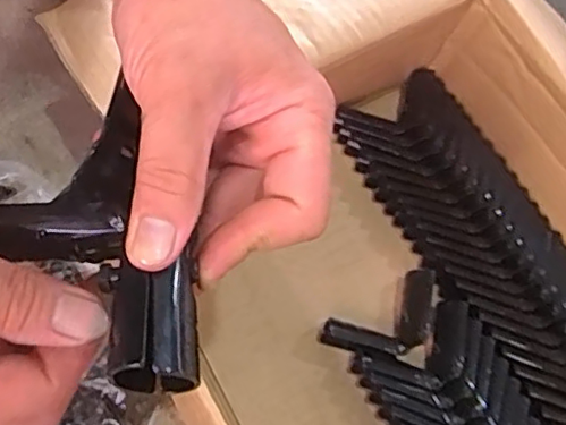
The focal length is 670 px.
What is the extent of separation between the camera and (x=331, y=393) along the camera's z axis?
0.508m

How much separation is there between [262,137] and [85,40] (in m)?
0.204

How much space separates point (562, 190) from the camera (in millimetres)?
517

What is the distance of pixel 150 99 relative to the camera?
0.755ft

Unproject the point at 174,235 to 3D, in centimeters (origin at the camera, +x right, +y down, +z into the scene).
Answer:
(-3.9, 0.8, 23.4)

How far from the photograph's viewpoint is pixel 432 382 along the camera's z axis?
1.613 ft

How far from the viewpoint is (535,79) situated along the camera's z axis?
1.564 feet

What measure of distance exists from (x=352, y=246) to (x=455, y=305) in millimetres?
82

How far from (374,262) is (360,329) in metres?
0.062

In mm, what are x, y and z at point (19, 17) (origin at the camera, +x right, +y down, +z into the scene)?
(-237, -176, 560)

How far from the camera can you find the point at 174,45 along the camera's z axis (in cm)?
22.9

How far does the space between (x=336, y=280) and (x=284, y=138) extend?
290mm

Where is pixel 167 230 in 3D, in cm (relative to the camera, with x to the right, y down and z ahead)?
(-4.1, 0.6, 23.3)

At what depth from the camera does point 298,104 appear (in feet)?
0.831

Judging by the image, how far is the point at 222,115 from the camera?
243mm

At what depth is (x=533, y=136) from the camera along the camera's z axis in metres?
0.512
